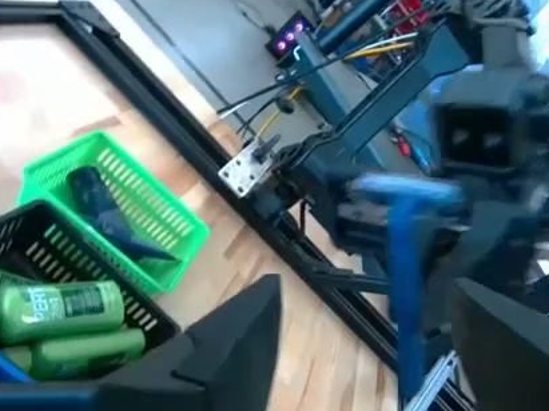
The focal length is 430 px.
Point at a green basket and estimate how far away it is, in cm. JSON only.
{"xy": [160, 220], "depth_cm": 46.2}
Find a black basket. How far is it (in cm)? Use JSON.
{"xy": [27, 242], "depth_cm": 34.3}
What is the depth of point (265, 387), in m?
0.09
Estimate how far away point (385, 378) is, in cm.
69.2
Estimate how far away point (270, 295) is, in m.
0.09
